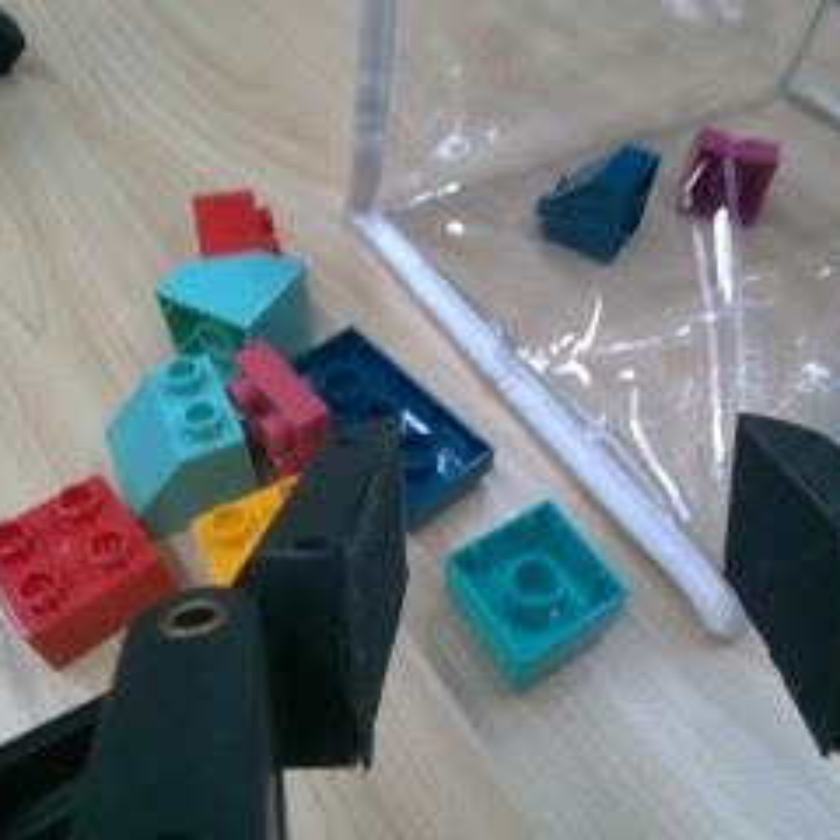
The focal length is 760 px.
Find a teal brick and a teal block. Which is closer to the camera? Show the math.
Teal brick: at (232, 299), depth ≈ 21.4 cm
Teal block: at (537, 593), depth ≈ 18.4 cm
Comparison: 18.4 < 21.4
Answer: teal block
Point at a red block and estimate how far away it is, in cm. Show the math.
Position in the image: (68, 558)
Opposite edges: (36, 509), (112, 630)
Apparent span = √((112 - 36)² + (630 - 509)²) = 143 px
Actual span ≈ 3.4 cm
Depth = focal length · actual span / apparent span = 760 · 3.4 / 143 = 18.1 cm
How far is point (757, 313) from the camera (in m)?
0.278
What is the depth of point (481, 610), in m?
0.174
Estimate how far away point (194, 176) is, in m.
0.297
